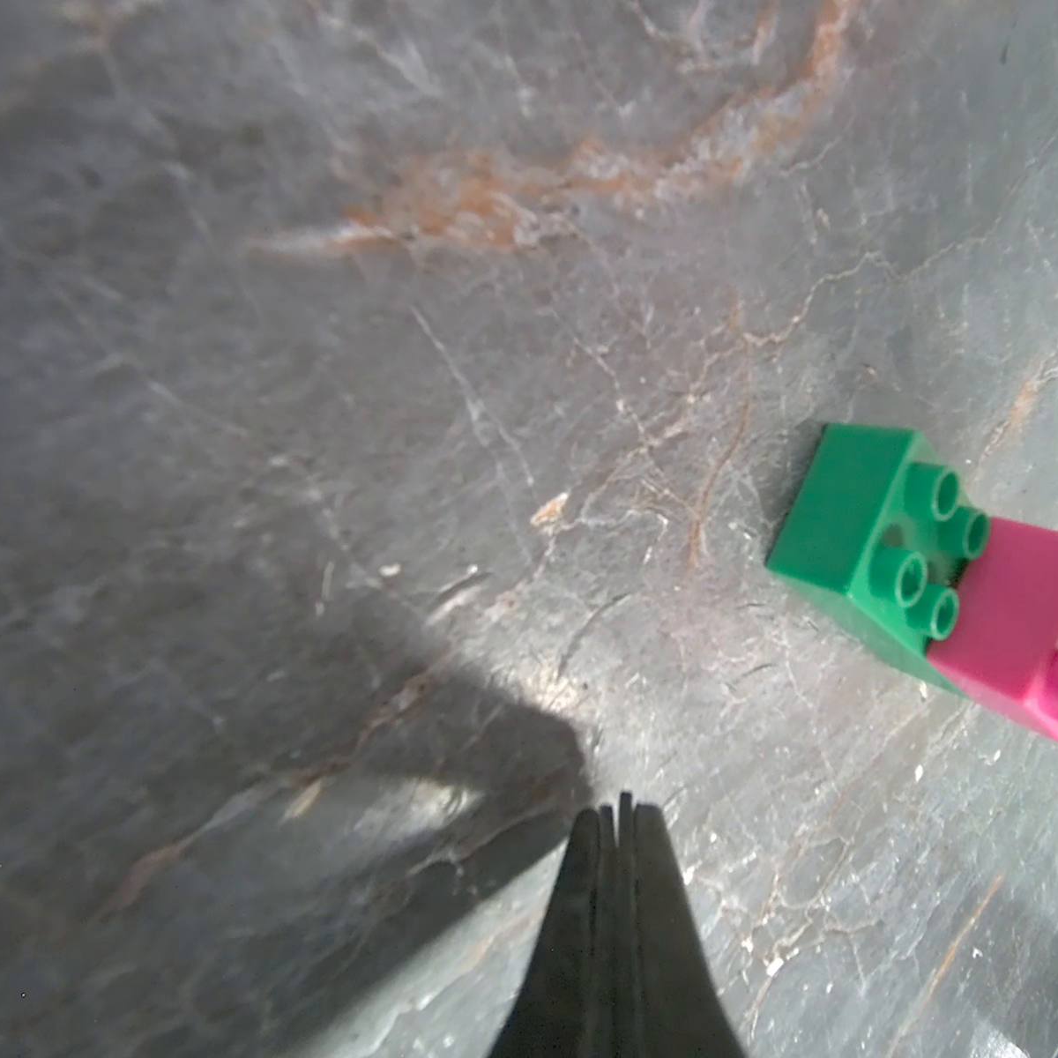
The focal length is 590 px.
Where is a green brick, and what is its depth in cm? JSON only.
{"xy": [881, 538], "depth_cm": 10.5}
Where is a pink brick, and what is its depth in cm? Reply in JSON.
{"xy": [1046, 626], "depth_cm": 10.7}
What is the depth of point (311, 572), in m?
0.071
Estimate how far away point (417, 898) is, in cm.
8.6
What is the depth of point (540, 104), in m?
0.077
